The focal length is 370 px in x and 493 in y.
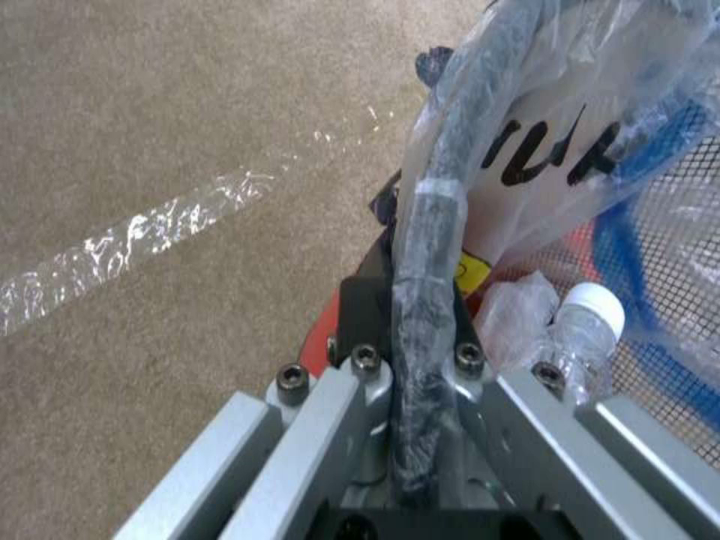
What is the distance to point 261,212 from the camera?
48.8 centimetres

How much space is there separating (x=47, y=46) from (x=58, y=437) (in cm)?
37.1

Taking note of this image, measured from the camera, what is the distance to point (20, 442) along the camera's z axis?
33.0 cm

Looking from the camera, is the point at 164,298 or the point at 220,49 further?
the point at 220,49

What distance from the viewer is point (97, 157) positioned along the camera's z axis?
17.10 inches

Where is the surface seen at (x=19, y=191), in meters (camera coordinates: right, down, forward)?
(-0.366, -0.063, 0.392)

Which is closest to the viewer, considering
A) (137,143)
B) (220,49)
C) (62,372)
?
(62,372)

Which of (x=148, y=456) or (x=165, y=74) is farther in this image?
(x=165, y=74)

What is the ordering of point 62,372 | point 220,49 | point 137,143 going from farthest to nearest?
point 220,49, point 137,143, point 62,372

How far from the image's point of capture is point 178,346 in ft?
1.31

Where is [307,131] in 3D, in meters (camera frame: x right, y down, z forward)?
(-0.078, -0.157, 0.560)

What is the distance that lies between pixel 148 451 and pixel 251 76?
0.41 m

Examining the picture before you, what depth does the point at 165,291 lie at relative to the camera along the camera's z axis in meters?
0.41

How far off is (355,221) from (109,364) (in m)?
0.32

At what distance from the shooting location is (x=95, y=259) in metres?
0.39

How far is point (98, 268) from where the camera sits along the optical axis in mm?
393

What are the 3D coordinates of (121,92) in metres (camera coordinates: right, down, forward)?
(-0.309, -0.172, 0.473)

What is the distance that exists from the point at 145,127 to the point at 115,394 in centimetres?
25.4

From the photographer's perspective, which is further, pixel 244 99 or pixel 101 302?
pixel 244 99

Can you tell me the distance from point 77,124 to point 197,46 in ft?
0.61

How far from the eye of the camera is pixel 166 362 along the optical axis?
39.1 cm

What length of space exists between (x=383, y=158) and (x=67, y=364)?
1.460 ft

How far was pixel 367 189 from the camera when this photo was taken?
1.819ft
